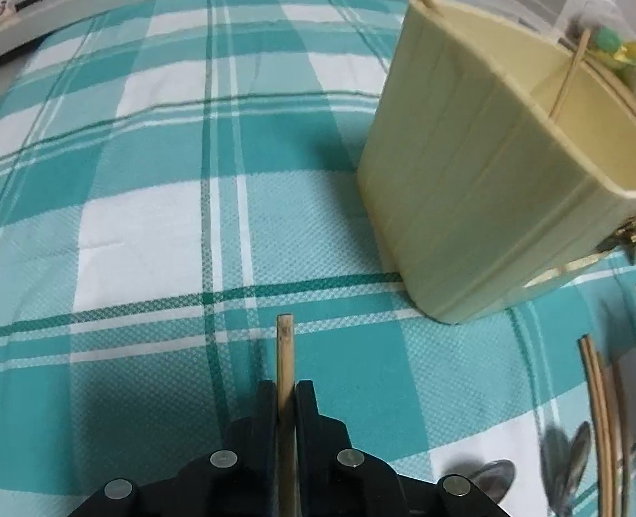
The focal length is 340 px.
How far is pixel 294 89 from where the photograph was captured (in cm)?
26.9

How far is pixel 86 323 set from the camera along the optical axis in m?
0.150

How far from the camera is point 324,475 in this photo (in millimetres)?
64

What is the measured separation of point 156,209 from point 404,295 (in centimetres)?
15.4

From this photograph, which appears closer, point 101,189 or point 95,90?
point 101,189

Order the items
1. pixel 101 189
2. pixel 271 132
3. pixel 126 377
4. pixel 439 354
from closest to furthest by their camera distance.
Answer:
pixel 126 377 → pixel 439 354 → pixel 101 189 → pixel 271 132

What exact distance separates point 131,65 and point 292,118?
0.648 ft

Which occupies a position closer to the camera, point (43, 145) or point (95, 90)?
point (43, 145)

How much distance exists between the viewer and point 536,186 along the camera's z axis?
9.3 cm

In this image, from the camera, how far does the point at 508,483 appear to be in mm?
123

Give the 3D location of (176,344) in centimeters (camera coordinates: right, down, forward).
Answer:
(-6.9, 4.1, 15.4)

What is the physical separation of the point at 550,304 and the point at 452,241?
0.128 metres

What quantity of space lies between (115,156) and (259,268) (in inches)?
5.60

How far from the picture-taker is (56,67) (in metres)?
0.281

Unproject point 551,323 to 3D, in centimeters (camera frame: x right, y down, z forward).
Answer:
(16.4, 3.8, 19.4)

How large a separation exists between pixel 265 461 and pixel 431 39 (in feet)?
0.509

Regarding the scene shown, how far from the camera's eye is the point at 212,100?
25.0 centimetres

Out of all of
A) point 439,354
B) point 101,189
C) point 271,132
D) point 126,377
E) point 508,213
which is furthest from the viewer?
point 271,132

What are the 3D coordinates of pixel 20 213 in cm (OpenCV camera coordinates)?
(-21.0, -4.2, 17.6)

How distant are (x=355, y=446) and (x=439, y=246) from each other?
0.331 ft

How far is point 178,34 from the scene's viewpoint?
0.316m

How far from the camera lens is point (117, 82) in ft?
0.850

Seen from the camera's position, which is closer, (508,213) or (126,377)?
(508,213)
